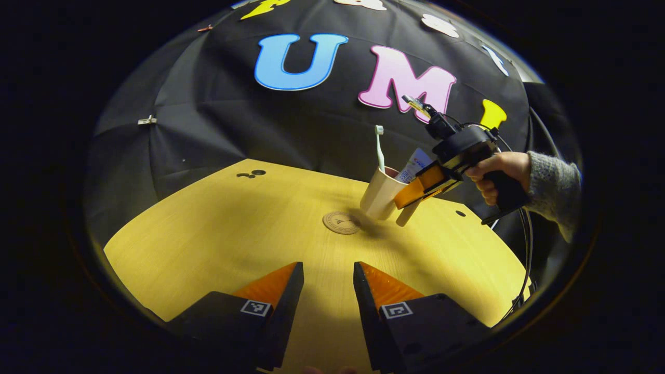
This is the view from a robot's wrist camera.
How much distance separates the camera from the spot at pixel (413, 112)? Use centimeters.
approx. 47.9 cm
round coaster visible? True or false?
true
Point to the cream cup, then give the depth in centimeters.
(380, 195), 31.7 cm
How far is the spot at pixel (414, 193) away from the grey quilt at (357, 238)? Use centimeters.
no grey quilt in this image
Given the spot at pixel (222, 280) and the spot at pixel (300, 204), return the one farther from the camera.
the spot at pixel (300, 204)
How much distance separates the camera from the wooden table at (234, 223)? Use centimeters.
approx. 28.7 cm
